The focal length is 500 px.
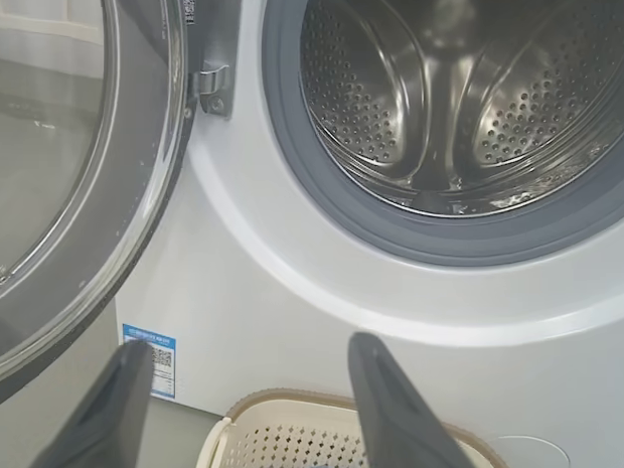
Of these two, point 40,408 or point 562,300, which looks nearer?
point 562,300

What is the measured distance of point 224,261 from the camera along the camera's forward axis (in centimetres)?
46.2

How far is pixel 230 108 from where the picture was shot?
39.3 centimetres

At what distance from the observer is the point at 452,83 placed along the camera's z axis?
647 millimetres

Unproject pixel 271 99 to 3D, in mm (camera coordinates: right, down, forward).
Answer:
(-32, -103, 386)

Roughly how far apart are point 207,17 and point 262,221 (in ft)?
0.572

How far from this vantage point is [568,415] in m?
0.498

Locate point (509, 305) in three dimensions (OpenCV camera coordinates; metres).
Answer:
(0.175, 0.065, 0.461)

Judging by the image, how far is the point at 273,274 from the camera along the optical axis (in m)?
0.460

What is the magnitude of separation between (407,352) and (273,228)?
0.177m

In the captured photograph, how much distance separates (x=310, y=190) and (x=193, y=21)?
0.159 metres

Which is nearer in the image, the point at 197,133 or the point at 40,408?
the point at 197,133

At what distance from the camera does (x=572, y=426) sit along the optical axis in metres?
0.506

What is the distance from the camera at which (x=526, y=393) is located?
493 mm

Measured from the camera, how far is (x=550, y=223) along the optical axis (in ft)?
1.367

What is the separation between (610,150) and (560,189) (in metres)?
0.045

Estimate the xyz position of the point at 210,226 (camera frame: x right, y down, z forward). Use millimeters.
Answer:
(-91, -6, 444)

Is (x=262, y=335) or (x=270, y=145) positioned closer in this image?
(x=270, y=145)

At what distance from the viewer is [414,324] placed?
0.484 m

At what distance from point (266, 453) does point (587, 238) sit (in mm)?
371

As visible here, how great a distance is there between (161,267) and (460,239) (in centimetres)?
27.8
